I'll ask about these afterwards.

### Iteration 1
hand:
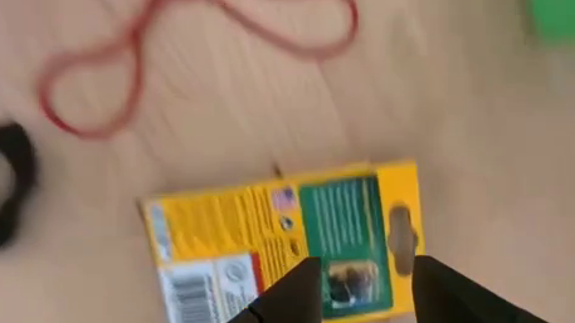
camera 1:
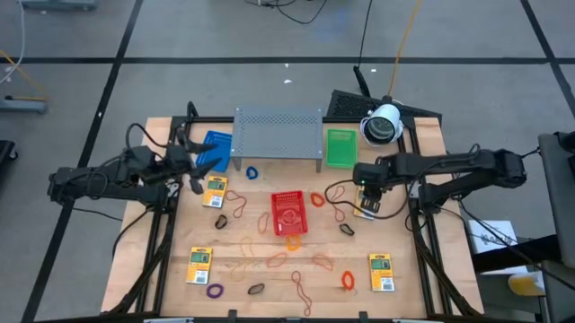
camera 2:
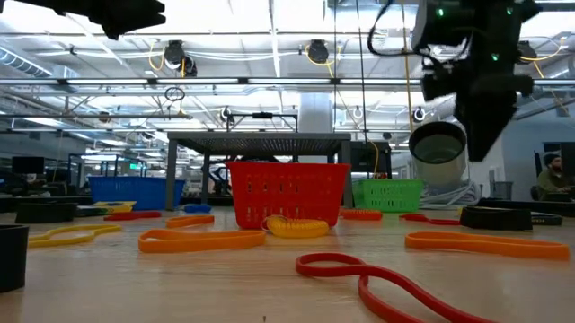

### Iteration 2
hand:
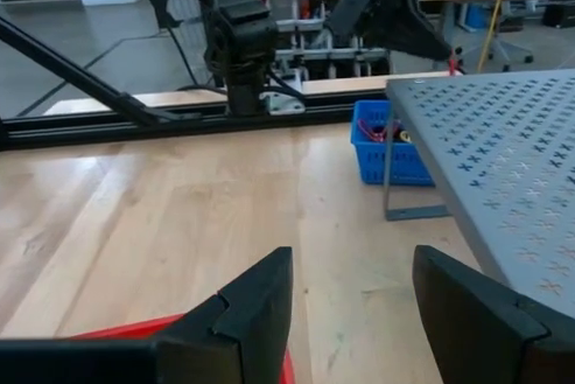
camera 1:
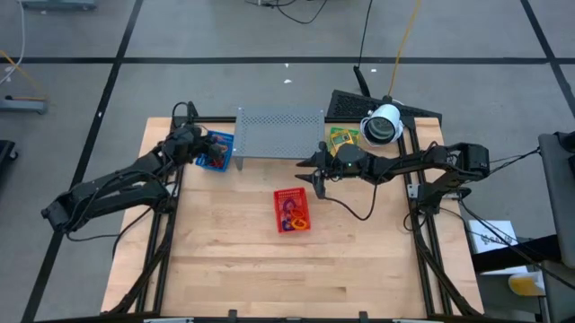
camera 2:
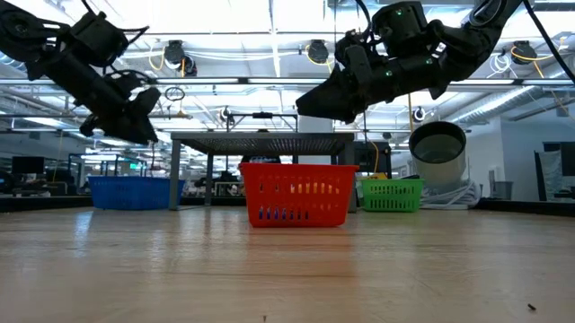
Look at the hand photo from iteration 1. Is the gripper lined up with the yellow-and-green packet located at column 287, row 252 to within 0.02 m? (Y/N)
N
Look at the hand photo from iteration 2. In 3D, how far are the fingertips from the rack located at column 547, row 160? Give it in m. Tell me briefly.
0.147 m away.
